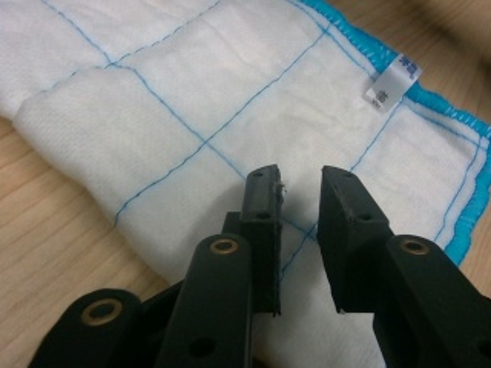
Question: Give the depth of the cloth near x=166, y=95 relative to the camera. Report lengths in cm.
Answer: Roughly 12.7 cm from the viewpoint.

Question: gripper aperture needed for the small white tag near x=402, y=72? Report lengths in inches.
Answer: About 0.5 in.

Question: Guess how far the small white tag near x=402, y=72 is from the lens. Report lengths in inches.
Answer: Maybe 5.5 in.

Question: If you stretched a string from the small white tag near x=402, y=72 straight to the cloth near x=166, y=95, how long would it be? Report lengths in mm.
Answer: It's about 98 mm.

